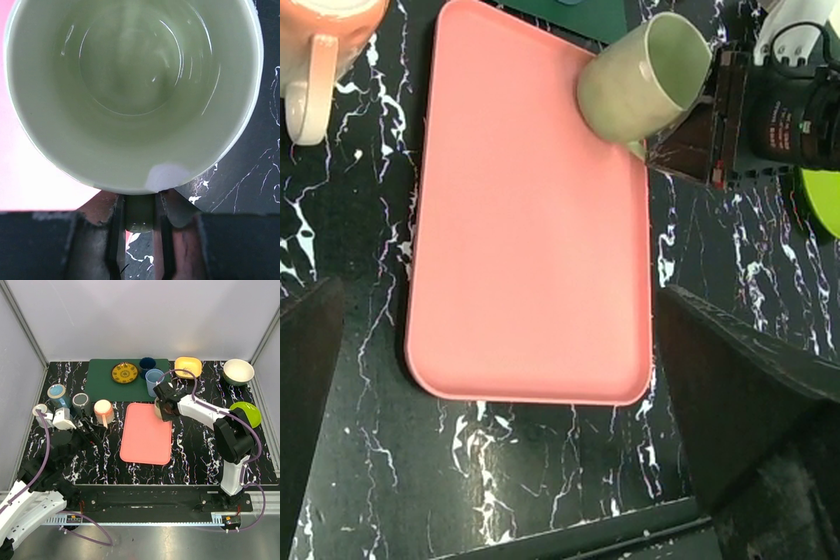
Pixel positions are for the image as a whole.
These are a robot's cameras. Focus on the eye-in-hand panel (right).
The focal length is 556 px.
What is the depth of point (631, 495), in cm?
43.6
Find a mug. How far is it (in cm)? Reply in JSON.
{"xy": [647, 77], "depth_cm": 41.6}
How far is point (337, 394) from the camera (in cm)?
33.0
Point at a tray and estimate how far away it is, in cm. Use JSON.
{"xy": [529, 219], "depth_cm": 43.6}
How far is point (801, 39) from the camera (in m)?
0.38
